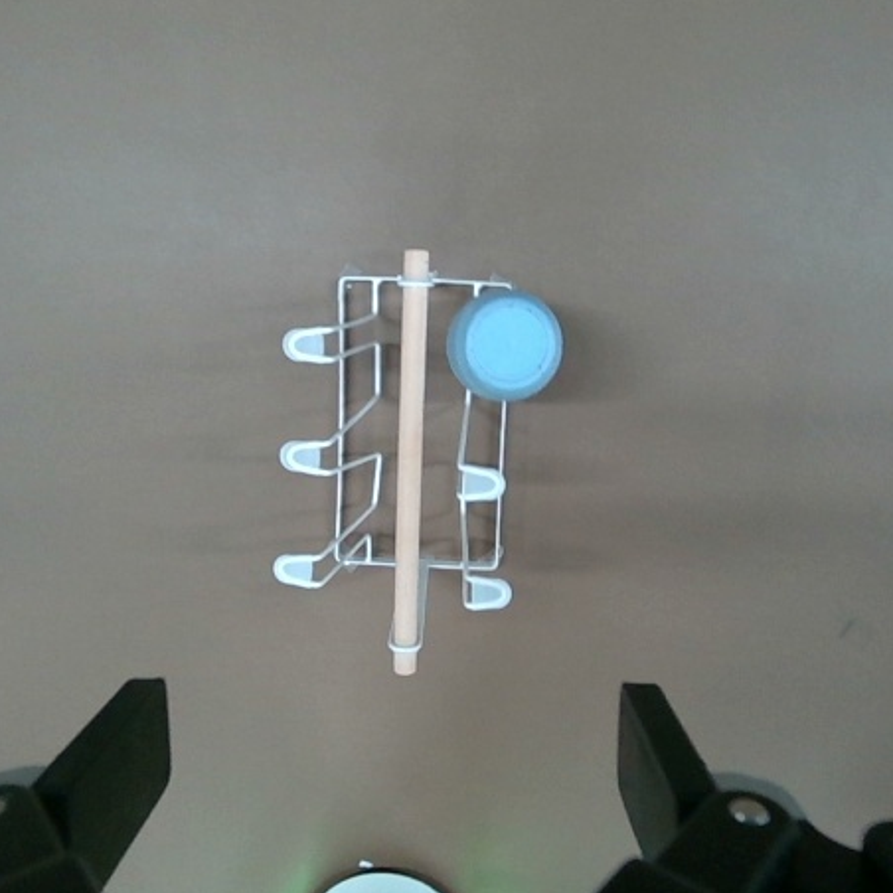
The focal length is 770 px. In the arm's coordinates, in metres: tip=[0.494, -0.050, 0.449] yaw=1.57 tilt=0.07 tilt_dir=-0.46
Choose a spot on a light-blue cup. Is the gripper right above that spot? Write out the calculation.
Light-blue cup: at (502, 336)
Spot straight below the gripper: (445, 432)
Gap right in the picture ≈ 0.038 m
Gap up in the picture ≈ 0.078 m
Picture right, in the arm's axes = (cos(yaw), sin(yaw)) = (cos(1.57), sin(1.57)) = (0.001, 1.000)
Picture up, in the arm's axes = (-sin(yaw), cos(yaw)) = (-1.000, 0.001)
Move = gap right × picture right + gap up × picture up = 0.038 × (0.001, 1.000) + 0.078 × (-1.000, 0.001) = (-0.078, 0.038) m
Target = tip + move = (0.494, -0.050) + (-0.078, 0.038) = (0.416, -0.012) m
Distance to move = √((-0.078)² + 0.038²) = 0.087 m
Lined up (within 0.02 m)? 0.087 ≥ 0.02, so no
